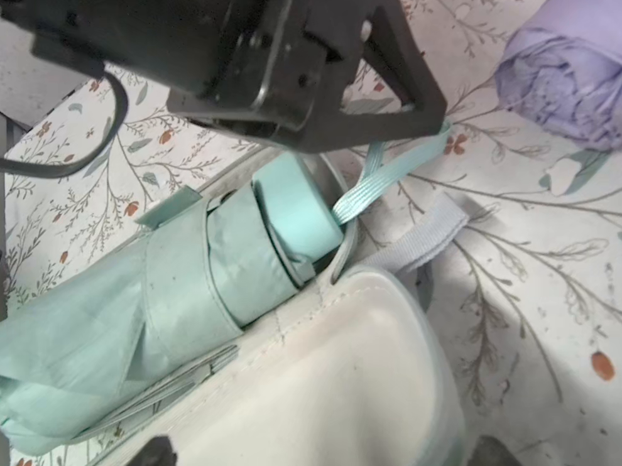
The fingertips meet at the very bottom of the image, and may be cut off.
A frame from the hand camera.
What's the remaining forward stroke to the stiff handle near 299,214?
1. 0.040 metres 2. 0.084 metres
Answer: 2. 0.084 metres
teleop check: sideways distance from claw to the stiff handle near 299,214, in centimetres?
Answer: Left by 1.0 centimetres.
